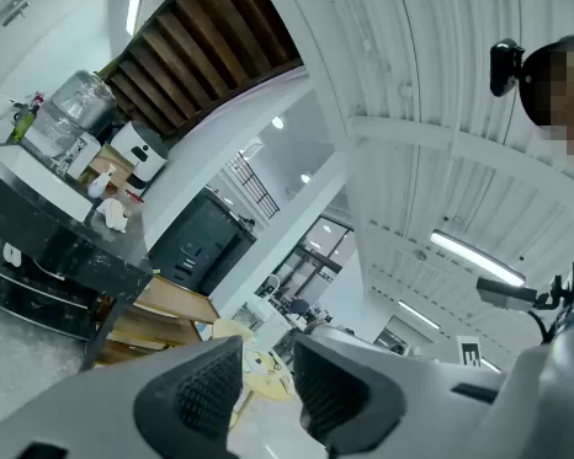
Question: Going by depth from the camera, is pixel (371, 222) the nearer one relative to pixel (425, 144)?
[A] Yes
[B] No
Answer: B

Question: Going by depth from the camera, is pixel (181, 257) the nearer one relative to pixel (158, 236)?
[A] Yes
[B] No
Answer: B

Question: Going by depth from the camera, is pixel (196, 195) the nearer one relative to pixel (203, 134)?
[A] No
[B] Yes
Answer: B

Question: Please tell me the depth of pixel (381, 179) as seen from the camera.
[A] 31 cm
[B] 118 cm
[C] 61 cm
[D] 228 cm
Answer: D

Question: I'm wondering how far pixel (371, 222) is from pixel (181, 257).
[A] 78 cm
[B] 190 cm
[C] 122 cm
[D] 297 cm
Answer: D

